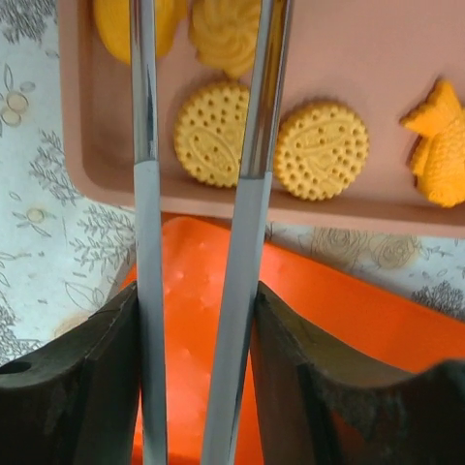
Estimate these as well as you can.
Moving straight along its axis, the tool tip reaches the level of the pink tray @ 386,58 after 11.2 cm.
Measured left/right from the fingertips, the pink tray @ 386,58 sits 9.0 cm to the right.
